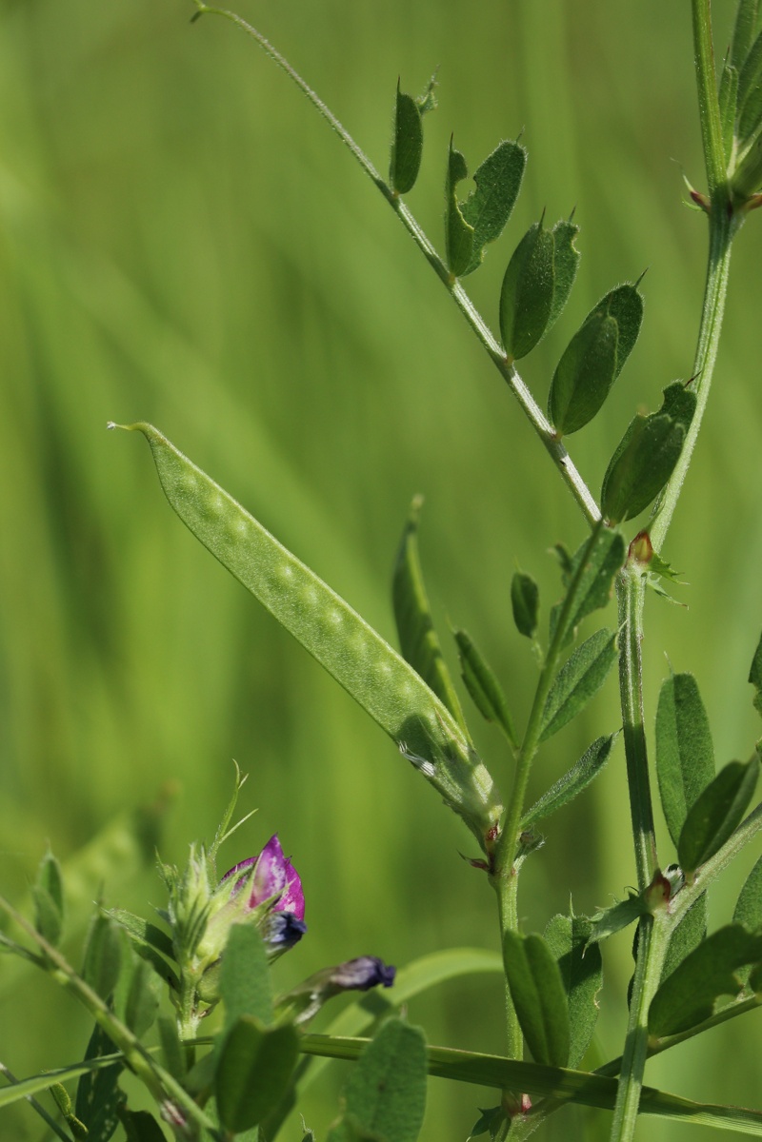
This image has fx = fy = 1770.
the sunlit leaf near <594, 359> longest dimension (m): 0.016
grip width for the sunlit leaf near <594, 359> (m): 0.006
farther from viewpoint the hairy stem near <635, 592> vs the flower bud near <335, 986>: hairy stem
est. distance the green seed pod near <332, 636> to the sunlit leaf near <594, 359> (m): 0.036
